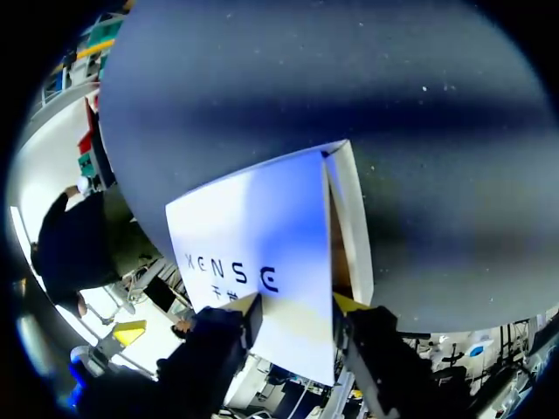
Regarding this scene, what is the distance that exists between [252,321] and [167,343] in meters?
3.86

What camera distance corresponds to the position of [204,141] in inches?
5.70

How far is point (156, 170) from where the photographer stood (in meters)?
0.22

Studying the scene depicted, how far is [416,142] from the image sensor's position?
0.257 feet

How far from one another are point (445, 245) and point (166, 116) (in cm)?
29.7

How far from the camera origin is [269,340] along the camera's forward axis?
4.70 inches

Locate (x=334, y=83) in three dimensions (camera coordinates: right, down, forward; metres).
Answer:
(0.024, -0.079, 0.079)

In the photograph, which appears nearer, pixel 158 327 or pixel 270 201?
pixel 270 201

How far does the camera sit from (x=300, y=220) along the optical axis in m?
0.08

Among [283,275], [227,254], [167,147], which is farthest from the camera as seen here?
[167,147]

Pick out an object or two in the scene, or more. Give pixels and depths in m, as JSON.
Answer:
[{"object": "lid", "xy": [262, 236], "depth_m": 0.096}]

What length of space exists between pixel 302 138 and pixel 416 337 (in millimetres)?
1027

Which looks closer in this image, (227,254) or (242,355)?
(242,355)

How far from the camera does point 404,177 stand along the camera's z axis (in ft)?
0.31

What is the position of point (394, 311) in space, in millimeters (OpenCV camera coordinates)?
(120, 103, 172)

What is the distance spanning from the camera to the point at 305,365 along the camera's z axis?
4.22 inches

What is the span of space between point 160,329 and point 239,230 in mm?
3753

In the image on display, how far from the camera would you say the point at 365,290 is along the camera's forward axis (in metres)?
0.12
